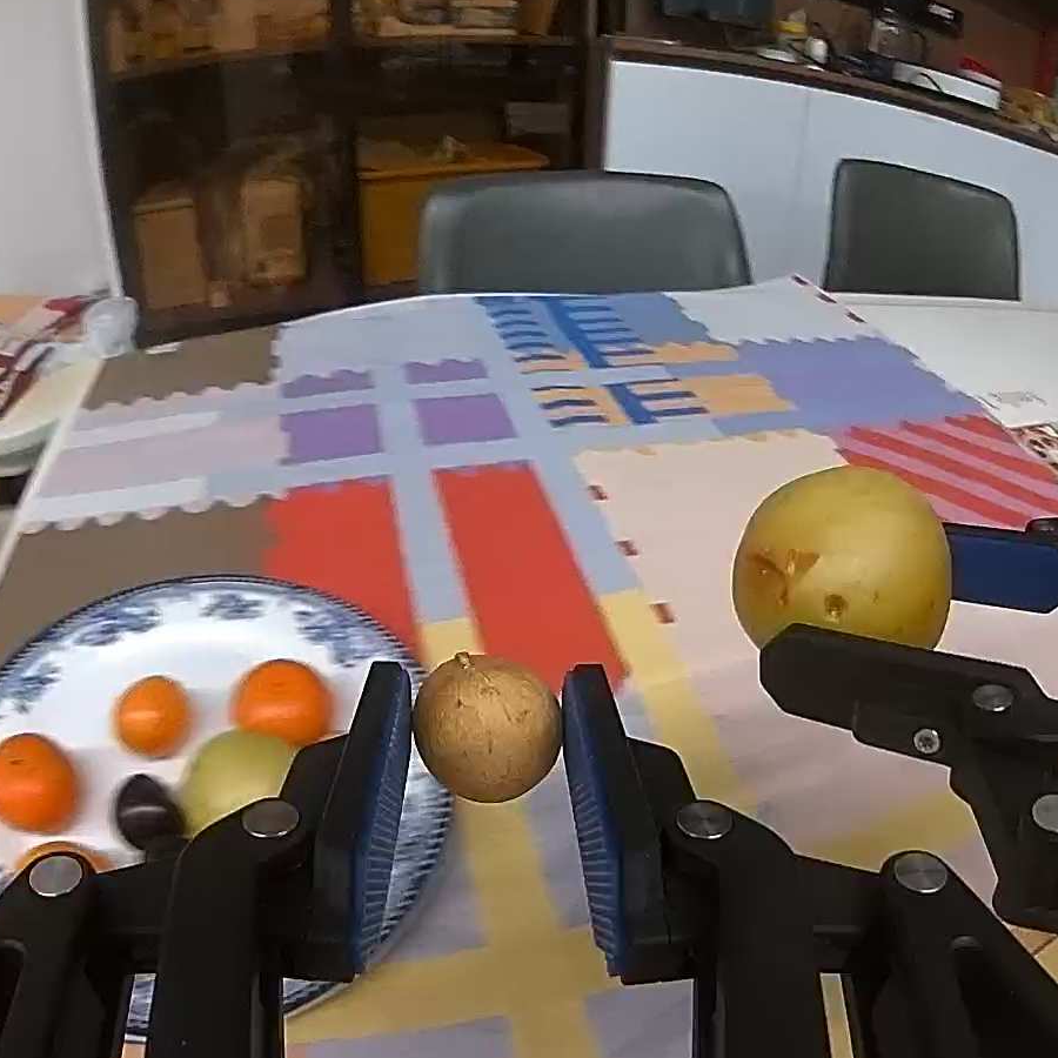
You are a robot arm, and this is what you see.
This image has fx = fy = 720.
In the depth comparison of the blue-and-white plate and the small brown round fruit near <483, 712>, the closer one is the small brown round fruit.
The distance of the green fruit near <242, 767> from the small brown round fruit near <483, 712> is about 14cm.
The range from the camera to the green fruit near <242, 767> is 21cm.
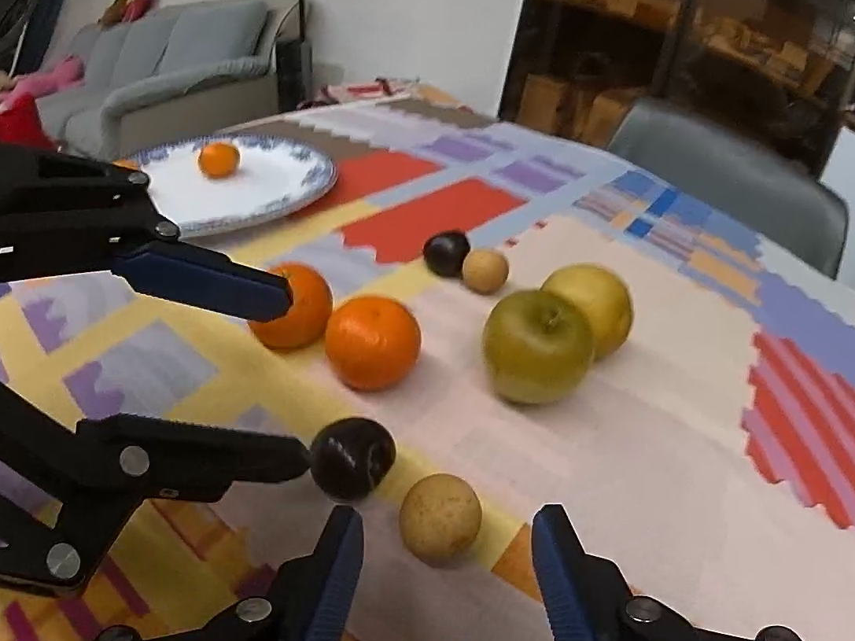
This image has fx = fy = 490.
In the depth comparison of the tan fruit near <441, 514> and the green fruit near <538, 340>, the closer one is the tan fruit.
The distance of the dark fruit near <354, 451> from the tan fruit near <441, 514> is about 4cm.
The range from the camera to the blue-and-white plate is 35cm.
